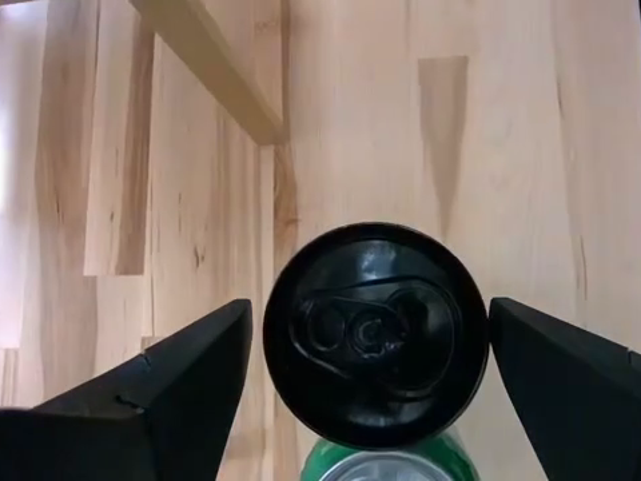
What's the range from the camera to the point at (x=397, y=376)? Measure in centimetres. Tell me briefly.
From the lens, the point at (x=397, y=376) is about 10.2 centimeters away.

Along the viewing direction, how far away is the point at (x=500, y=211)? Measure in centimetres. Tell me briefly.
From the viewpoint of this photo, the point at (x=500, y=211) is 25.6 centimeters away.

please estimate depth for the point at (x=425, y=416)
Measure in centimetres. Tell me briefly.
From where the picture was taken, the point at (x=425, y=416) is about 10.2 centimeters away.

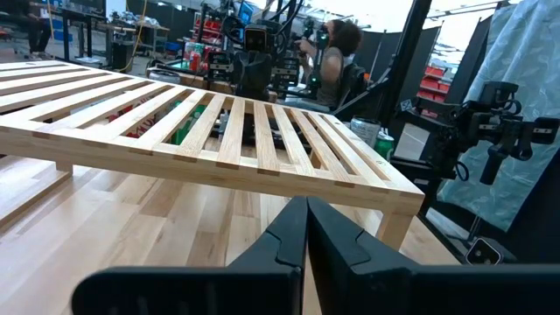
What's the range from the camera to the point at (x=533, y=189)? Measure in centimetres. Tell me briefly.
From the lens, the point at (x=533, y=189) is about 208.1 centimeters away.

Along the viewing direction, how far away is the point at (x=65, y=93)? Measure in centimetres. Tell me briefly.
From the viewpoint of this photo, the point at (x=65, y=93) is 25.0 centimeters away.

please estimate depth for the point at (x=439, y=276)
Measure in centimetres. Tell me briefly.
From where the picture was taken, the point at (x=439, y=276) is about 3.5 centimeters away.

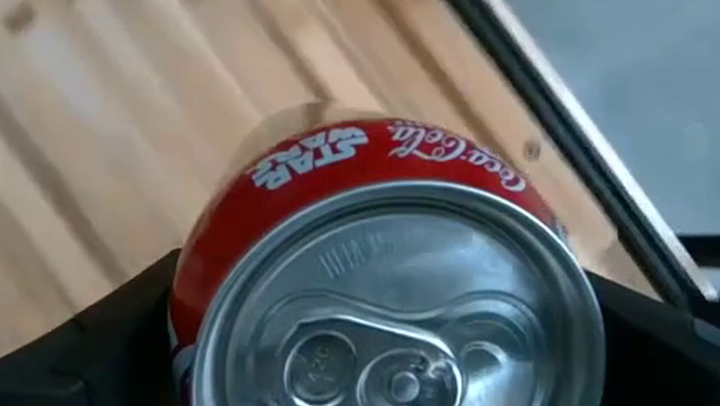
What's the range from the camera to the point at (x=307, y=15)? Measure in centimetres. Tell me briefly.
From the lens, the point at (x=307, y=15) is about 23.4 centimeters away.

Along the viewing direction, how far away is the point at (x=343, y=184)? Measure in centimetres. Tell me briefly.
From the viewpoint of this photo, the point at (x=343, y=184) is 6.8 centimeters away.

please estimate depth for the point at (x=287, y=271)
Measure in centimetres. Tell me briefly.
From where the picture was taken, the point at (x=287, y=271) is about 6.8 centimeters away.

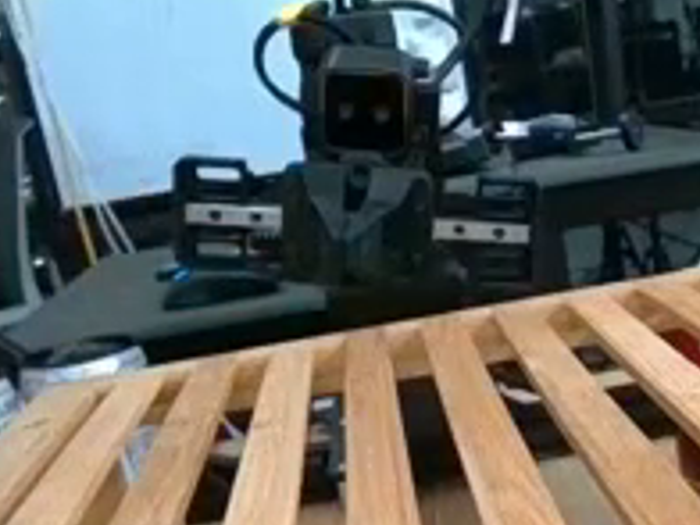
What's the range from the camera to the point at (x=662, y=162)? Measure in centimetres. Tell me briefly.
From the lens, the point at (x=662, y=162) is about 123.0 centimeters away.

Along the viewing direction, how far away is the point at (x=33, y=237)? Measure in centimetres. Tell me briefly.
From the viewpoint of this photo, the point at (x=33, y=237) is 379.7 centimeters away.

please estimate depth for the point at (x=66, y=26)
Measure in centimetres. Tell me briefly.
From where the picture was taken, the point at (x=66, y=26) is about 373.2 centimeters away.

